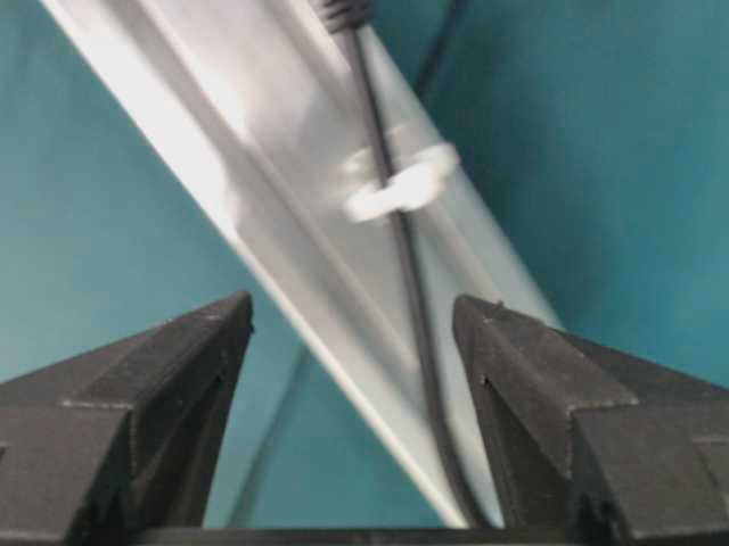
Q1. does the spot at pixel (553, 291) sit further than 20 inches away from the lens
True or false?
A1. false

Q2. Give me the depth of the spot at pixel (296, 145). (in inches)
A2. 7.9 inches

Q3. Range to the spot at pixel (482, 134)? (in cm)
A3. 23.4 centimetres

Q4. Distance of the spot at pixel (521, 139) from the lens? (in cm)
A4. 23.7 centimetres

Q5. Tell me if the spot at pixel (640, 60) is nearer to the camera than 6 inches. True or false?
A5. false

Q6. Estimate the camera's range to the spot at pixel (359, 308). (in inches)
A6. 8.5 inches

